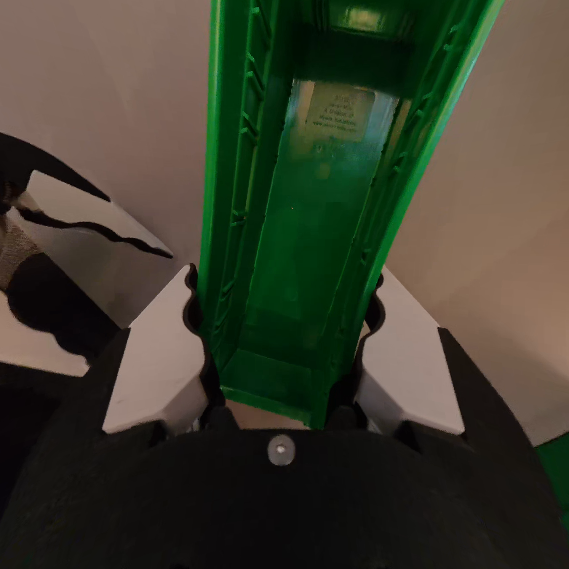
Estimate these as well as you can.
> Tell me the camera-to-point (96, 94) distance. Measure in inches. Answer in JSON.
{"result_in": 8.1}
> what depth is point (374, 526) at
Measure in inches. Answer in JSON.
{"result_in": 1.6}
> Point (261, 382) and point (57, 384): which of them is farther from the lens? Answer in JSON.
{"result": "point (57, 384)"}
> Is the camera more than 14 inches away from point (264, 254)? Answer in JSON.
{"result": false}
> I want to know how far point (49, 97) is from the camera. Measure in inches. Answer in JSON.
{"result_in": 8.4}
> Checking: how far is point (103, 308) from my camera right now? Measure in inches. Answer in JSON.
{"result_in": 10.8}
